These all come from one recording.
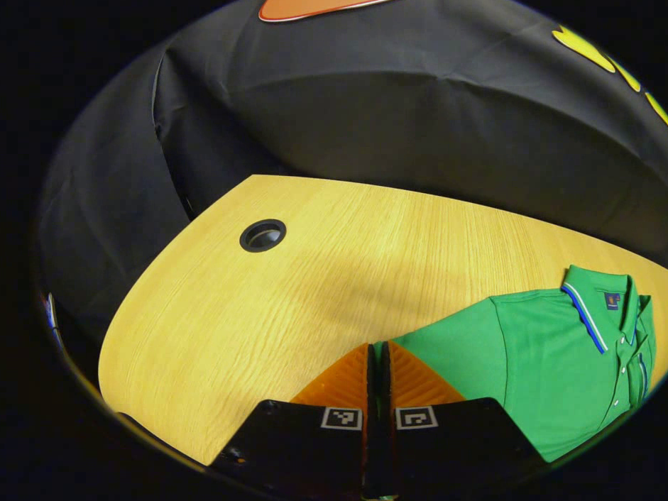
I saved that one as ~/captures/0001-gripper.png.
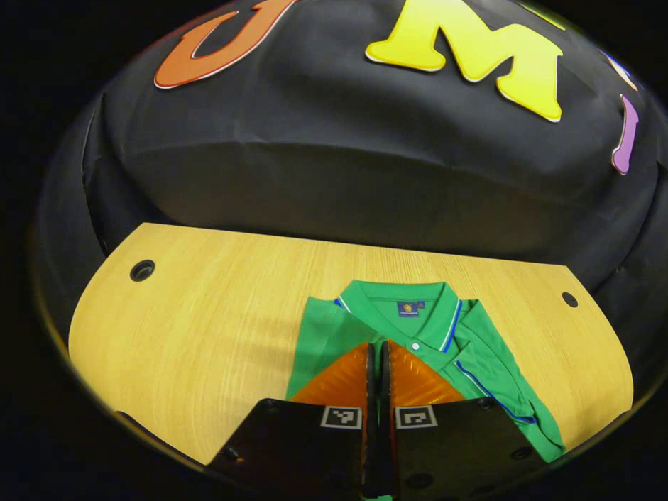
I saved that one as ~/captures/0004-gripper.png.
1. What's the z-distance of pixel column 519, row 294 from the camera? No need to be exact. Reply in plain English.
Judging by eye, pixel column 519, row 294 is 11 inches from the camera.
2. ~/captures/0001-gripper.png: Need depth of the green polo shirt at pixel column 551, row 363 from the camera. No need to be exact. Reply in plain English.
The distance between the lens and the green polo shirt at pixel column 551, row 363 is 3 inches.
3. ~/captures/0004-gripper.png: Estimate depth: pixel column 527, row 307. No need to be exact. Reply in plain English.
In camera coordinates, pixel column 527, row 307 has a depth of 10 inches.
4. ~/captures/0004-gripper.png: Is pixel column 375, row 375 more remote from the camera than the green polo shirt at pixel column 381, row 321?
No
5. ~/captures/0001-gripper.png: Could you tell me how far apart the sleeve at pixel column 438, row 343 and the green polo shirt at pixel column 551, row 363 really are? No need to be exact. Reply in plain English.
In the real scene, the sleeve at pixel column 438, row 343 and the green polo shirt at pixel column 551, row 363 are separated by 4 inches, point to point.
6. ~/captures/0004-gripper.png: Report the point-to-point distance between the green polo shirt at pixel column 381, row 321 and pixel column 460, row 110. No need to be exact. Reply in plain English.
The distance from the green polo shirt at pixel column 381, row 321 to pixel column 460, row 110 is 13 inches.
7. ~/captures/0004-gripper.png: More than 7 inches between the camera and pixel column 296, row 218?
Yes
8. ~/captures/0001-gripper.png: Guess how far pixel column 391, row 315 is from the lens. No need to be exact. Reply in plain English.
The depth of pixel column 391, row 315 is 6 inches.
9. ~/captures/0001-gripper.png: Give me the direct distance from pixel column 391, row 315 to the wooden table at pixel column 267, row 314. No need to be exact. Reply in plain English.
From pixel column 391, row 315 to the wooden table at pixel column 267, row 314 it is 4 inches.
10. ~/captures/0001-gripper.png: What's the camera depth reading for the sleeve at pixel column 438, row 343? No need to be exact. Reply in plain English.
The camera's distance to the sleeve at pixel column 438, row 343 comes out to 5 inches.
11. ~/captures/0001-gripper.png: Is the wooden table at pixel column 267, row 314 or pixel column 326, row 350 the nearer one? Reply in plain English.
Out of the wooden table at pixel column 267, row 314 and pixel column 326, row 350, closest to the camera is pixel column 326, row 350.
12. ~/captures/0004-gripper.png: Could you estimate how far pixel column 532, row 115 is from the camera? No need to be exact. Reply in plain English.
The camera is separated from pixel column 532, row 115 by 7 inches.
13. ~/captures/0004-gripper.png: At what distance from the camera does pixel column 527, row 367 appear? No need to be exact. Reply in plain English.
In camera coordinates, pixel column 527, row 367 has a depth of 7 inches.
